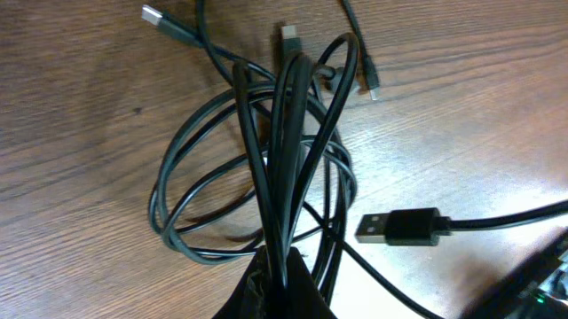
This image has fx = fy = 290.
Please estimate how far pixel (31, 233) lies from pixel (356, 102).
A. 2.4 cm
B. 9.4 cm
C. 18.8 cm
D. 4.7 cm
C
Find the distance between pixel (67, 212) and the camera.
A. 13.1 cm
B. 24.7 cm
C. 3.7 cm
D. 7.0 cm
A
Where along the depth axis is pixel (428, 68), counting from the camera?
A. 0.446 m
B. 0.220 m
B
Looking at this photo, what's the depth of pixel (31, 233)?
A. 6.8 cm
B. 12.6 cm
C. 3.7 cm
B
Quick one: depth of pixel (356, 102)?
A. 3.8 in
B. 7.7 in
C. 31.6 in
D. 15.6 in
B
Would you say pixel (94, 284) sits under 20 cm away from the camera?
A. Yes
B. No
A
